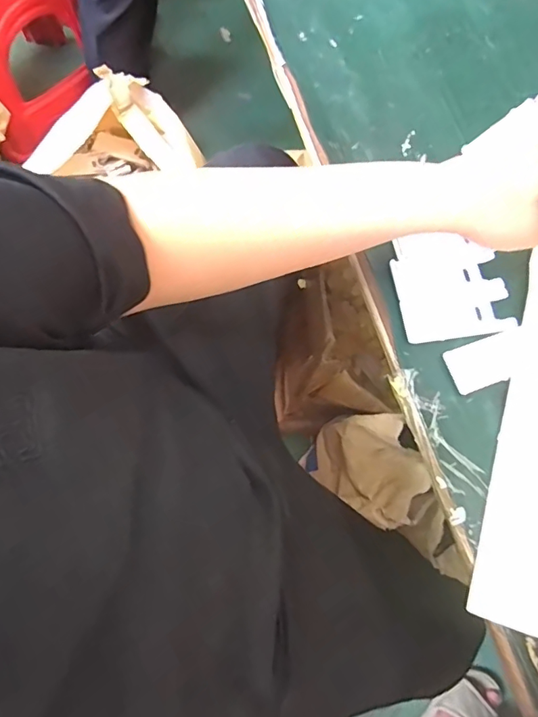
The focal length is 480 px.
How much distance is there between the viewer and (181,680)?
0.940 ft

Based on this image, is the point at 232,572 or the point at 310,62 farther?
the point at 310,62

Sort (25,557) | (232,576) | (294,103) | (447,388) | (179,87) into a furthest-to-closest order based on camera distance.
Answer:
(179,87) > (294,103) > (447,388) > (232,576) > (25,557)

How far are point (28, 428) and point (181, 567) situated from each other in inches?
6.04

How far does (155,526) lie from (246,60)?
1.265 metres

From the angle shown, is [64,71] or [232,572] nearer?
[232,572]

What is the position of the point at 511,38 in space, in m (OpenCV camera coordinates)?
(0.270, -0.357, 0.527)

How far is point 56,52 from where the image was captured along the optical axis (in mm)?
1264

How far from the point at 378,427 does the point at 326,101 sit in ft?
1.217

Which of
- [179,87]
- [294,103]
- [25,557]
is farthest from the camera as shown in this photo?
[179,87]

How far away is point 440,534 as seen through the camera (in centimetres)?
57.7

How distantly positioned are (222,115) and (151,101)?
653mm

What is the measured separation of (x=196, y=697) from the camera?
29.2cm

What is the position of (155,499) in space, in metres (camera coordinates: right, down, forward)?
(-0.074, 0.091, 0.311)

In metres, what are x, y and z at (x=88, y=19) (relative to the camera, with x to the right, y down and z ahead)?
(-0.340, -0.639, 0.851)

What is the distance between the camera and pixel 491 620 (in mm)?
389

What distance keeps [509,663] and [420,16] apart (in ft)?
2.082

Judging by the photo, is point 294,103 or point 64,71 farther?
point 64,71

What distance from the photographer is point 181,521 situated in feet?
1.085

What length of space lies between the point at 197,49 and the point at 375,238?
4.411ft

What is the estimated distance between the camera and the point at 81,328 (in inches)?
12.72

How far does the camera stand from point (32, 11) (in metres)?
0.882

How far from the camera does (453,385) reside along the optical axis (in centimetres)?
43.0
